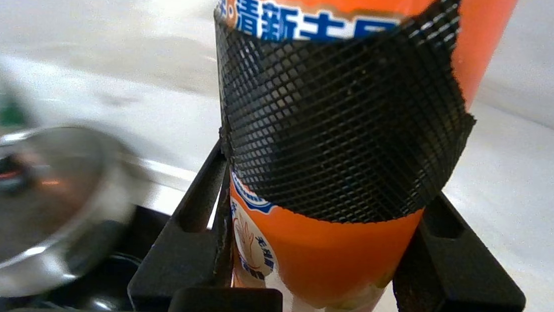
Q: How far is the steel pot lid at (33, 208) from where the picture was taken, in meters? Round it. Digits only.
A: 0.45
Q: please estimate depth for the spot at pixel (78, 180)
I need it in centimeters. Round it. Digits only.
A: 48
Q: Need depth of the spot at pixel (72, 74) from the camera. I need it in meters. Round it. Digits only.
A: 0.50
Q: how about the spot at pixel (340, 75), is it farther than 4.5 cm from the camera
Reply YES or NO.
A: YES.
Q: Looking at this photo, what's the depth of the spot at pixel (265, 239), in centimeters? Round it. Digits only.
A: 10
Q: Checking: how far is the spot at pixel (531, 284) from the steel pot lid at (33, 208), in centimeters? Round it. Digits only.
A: 69
